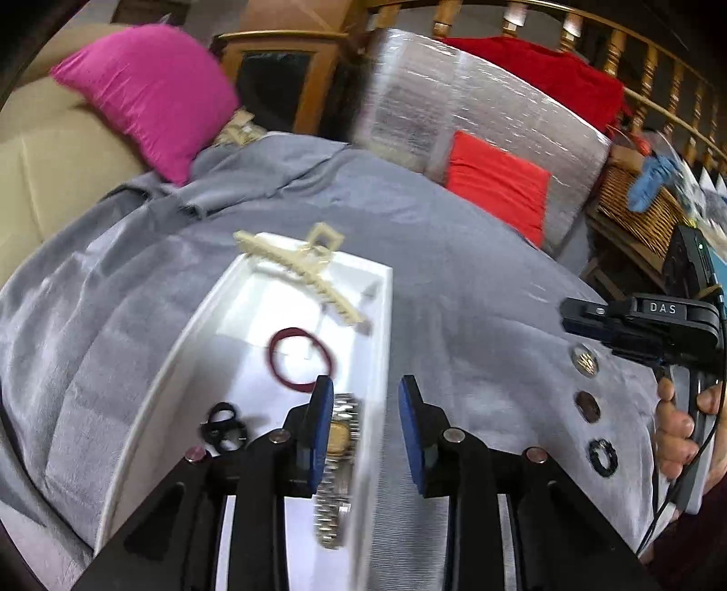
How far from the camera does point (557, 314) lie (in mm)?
418

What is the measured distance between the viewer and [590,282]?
0.988 metres

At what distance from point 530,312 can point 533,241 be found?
56.3 centimetres

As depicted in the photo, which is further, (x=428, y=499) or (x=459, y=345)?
(x=459, y=345)

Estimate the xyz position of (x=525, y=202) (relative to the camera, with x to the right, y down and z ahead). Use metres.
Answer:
(0.566, -0.378, 0.794)

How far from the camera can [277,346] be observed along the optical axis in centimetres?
21.0

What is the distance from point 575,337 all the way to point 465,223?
0.383 metres

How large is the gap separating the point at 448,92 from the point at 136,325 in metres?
1.094

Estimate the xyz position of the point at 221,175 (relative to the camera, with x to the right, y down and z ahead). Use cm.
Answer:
(-24.9, -23.9, 40.2)

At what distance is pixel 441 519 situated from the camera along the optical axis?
5.64 inches

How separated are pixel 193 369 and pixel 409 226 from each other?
46.9 centimetres

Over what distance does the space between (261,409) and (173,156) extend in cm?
41.6

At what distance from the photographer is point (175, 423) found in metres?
0.143

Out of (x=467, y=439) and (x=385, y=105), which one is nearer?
(x=467, y=439)

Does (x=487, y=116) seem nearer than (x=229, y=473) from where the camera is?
No

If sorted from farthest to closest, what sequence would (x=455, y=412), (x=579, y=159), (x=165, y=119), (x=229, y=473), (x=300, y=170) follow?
(x=579, y=159)
(x=300, y=170)
(x=165, y=119)
(x=455, y=412)
(x=229, y=473)

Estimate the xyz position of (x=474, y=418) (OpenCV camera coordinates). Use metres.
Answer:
(0.096, 0.091, 0.213)

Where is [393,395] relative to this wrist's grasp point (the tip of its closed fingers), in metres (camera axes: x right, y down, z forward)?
(0.024, 0.031, 0.082)

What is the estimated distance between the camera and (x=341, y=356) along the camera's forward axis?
227mm

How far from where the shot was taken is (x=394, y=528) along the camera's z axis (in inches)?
5.30

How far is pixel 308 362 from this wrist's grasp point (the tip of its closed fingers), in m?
0.092

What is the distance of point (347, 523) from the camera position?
0.132m

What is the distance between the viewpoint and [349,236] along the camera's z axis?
15.66 inches

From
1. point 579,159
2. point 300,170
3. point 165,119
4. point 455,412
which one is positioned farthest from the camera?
point 579,159

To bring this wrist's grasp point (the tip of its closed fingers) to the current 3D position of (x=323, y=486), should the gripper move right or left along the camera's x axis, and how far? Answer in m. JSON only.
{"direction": "left", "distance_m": 0.024}

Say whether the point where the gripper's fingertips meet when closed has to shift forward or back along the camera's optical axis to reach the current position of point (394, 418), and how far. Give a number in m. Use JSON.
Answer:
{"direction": "forward", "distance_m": 0.067}

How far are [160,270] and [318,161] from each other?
418 millimetres
